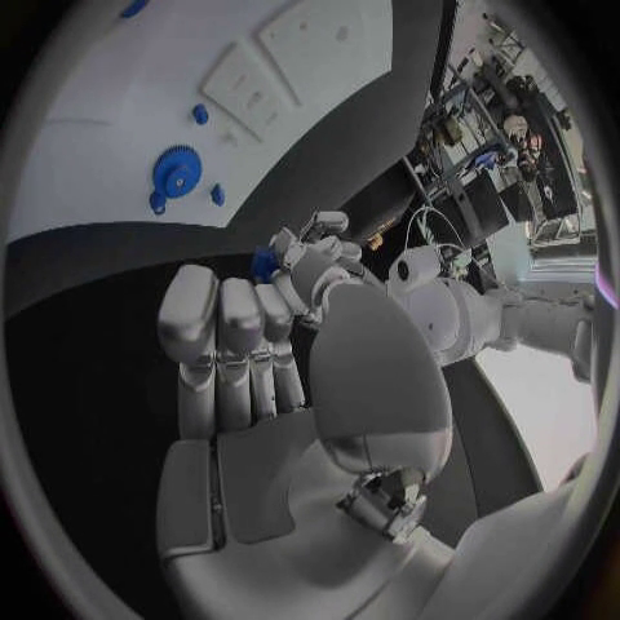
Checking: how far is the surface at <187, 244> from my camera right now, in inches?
11.1
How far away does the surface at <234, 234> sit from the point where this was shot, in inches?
14.3
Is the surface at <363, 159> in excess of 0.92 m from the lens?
no
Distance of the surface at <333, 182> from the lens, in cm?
42.1
